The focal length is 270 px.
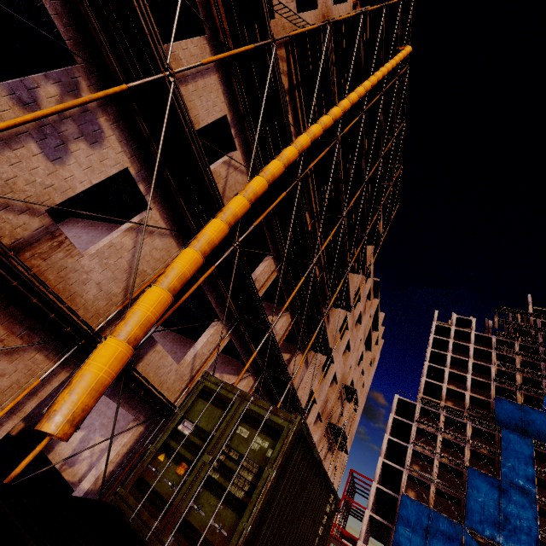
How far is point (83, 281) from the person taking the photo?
6.13 metres

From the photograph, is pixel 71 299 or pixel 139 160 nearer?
pixel 71 299

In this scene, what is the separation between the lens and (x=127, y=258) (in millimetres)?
6902

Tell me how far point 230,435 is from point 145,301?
9.44 feet

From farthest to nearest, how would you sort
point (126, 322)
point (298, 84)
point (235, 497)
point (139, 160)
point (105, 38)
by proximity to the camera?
1. point (298, 84)
2. point (139, 160)
3. point (105, 38)
4. point (235, 497)
5. point (126, 322)

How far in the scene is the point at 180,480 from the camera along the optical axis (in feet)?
15.2

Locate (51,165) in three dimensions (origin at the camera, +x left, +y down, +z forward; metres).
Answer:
(4.30, -2.09, 5.30)

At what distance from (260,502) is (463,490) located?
54983 mm

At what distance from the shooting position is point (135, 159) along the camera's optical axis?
6.63 m

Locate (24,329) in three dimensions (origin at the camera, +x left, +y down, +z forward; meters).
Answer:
(4.91, 1.12, 5.39)

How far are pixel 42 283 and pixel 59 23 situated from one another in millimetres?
4881

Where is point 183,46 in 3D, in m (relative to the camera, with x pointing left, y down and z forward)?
(2.34, -5.95, 7.18)

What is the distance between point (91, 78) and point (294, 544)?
1043cm

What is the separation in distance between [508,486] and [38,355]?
60043mm

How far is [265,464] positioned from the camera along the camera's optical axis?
4480 mm

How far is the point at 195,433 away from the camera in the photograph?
17.1 feet

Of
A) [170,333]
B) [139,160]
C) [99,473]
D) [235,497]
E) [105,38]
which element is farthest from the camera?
[170,333]

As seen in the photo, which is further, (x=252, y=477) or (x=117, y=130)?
(x=117, y=130)

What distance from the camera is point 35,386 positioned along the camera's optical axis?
550cm

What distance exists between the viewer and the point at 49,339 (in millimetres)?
5773

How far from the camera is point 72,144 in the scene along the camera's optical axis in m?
5.52

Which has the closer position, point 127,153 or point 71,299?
point 71,299

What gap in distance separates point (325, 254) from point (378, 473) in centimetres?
4745
